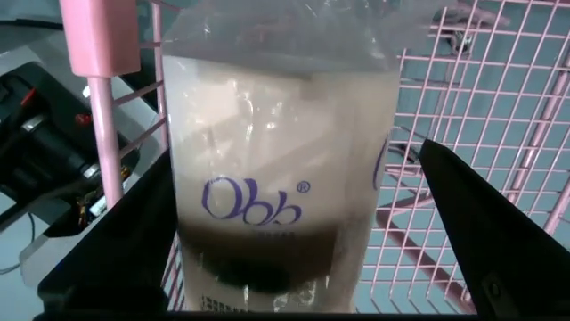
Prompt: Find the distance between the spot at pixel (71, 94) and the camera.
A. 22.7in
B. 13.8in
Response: A

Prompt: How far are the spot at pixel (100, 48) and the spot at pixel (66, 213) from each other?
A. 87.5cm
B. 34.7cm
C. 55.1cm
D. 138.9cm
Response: A

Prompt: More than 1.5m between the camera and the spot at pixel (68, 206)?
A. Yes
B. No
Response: B

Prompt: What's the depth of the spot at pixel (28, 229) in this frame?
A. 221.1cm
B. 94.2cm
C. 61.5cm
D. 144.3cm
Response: B

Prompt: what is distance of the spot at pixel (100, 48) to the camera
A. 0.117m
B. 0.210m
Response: A

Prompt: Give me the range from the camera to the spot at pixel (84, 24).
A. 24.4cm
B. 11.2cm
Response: B

